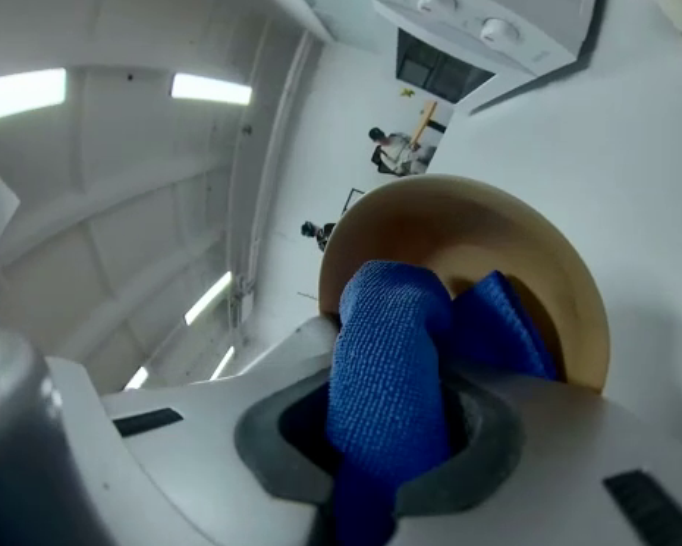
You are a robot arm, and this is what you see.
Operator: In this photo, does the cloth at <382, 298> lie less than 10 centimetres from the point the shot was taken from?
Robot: yes
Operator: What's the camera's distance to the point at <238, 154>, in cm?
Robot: 347.9 centimetres
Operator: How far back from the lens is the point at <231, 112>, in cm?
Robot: 292.2 centimetres
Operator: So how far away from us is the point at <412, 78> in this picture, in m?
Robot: 0.363 metres
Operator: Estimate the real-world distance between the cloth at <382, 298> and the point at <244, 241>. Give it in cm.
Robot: 488.9 centimetres
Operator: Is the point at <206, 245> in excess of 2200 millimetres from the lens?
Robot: yes
